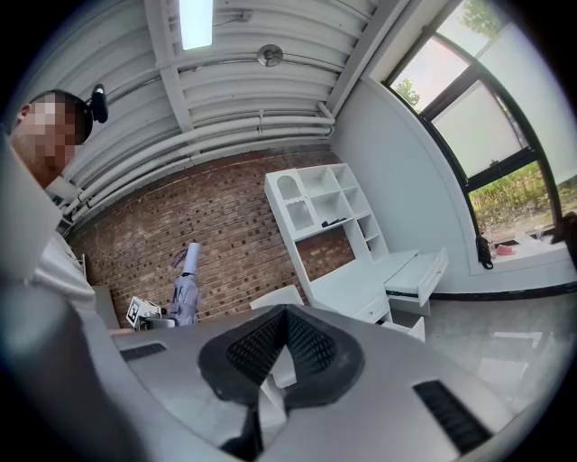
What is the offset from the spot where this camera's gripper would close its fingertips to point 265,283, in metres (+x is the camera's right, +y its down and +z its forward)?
(-0.222, 0.385, 1.129)

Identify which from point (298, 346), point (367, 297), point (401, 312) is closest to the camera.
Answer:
point (298, 346)

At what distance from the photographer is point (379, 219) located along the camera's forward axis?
5.121 ft

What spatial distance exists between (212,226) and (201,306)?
77.1 centimetres

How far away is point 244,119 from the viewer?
3.503ft

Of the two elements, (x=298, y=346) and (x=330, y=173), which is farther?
(x=330, y=173)

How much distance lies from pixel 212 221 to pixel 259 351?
4.595 ft

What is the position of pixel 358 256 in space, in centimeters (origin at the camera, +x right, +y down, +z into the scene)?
(74.8, 21.0, 137.9)

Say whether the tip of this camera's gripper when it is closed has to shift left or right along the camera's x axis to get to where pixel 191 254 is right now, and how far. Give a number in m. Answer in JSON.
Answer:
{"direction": "left", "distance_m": 0.252}

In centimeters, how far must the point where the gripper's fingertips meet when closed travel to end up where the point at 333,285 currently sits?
116.0

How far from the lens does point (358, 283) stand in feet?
3.127

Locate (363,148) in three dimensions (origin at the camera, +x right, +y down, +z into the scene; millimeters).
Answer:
(916, -1101, 1381)

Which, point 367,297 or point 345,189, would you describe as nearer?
point 367,297

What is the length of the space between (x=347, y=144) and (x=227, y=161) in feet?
5.212

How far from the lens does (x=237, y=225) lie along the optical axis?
128.8cm

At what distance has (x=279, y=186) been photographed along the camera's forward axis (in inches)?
45.11

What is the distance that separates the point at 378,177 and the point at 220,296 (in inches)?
83.30

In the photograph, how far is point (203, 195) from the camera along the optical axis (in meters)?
1.261

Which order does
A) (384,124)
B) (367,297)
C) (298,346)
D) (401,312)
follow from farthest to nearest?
(401,312), (384,124), (367,297), (298,346)

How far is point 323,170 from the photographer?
1366mm

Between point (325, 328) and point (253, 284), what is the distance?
125.5 cm

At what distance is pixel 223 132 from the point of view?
110.3 centimetres

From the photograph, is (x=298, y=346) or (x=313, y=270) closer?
(x=298, y=346)

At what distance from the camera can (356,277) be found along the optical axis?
1091mm

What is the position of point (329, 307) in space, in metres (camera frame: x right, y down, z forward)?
(0.254, 0.445, 0.793)

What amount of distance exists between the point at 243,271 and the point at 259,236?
360 mm

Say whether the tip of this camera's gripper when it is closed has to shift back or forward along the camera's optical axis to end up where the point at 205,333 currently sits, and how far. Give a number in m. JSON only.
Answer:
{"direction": "back", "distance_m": 0.047}
